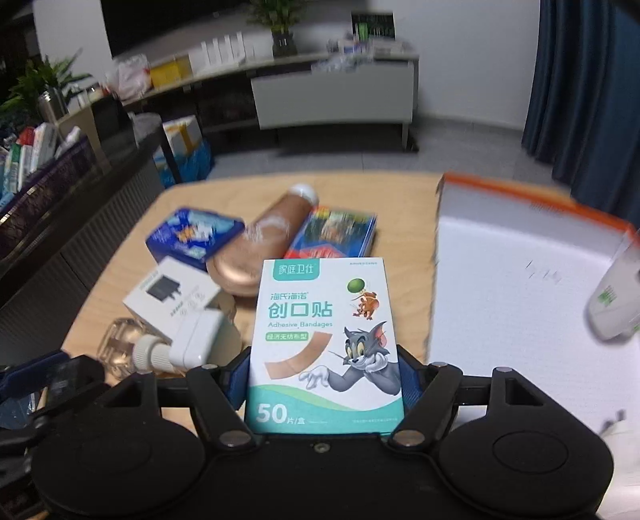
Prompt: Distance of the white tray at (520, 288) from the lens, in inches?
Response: 8.0

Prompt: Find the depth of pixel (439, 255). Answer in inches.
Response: 9.3

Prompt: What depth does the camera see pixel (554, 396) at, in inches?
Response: 5.6

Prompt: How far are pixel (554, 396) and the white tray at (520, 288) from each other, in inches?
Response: 3.7

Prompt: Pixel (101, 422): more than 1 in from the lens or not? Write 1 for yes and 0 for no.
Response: 1

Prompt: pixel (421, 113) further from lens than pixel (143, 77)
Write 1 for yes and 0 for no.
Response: 1

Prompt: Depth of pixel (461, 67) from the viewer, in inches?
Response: 44.4

